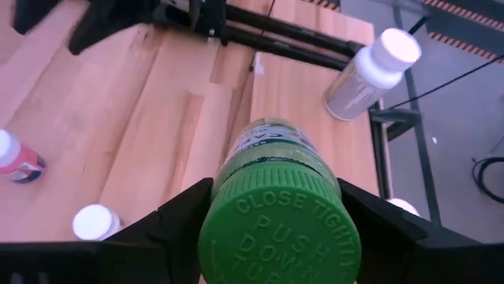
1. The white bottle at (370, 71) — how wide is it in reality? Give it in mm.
62 mm.
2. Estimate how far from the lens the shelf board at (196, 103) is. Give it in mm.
405 mm.
